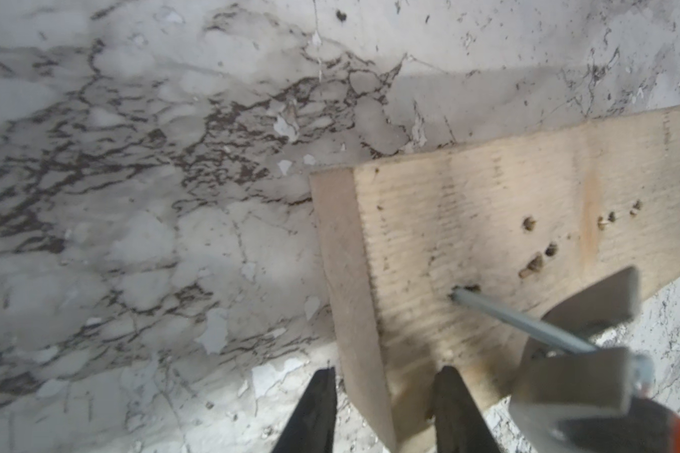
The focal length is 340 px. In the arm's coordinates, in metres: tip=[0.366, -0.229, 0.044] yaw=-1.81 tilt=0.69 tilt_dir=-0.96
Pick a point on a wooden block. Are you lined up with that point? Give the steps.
Wooden block: pixel (541, 197)
Where the gripper would land if lowered vertically: (376, 382)
Offset right in the image: about 0.056 m
Offset up in the image: about 0.049 m
Image right, in the arm's axes = (cos(yaw), sin(yaw)) = (cos(-1.81), sin(-1.81)) = (-0.237, -0.972)
Image up, in the arm's axes = (-sin(yaw), cos(yaw)) = (0.972, -0.237)
Move = offset right * image right + offset up * image up = 0.056 * (-0.237, -0.972) + 0.049 * (0.972, -0.237) = (0.034, -0.066) m
Goal = tip + move = (0.366, -0.229) + (0.034, -0.066) = (0.400, -0.295) m
Length of the move = sqrt(0.034^2 + (-0.066)^2) = 0.074 m
Lined up (within 0.02 m)? 0.074 >= 0.02, so no
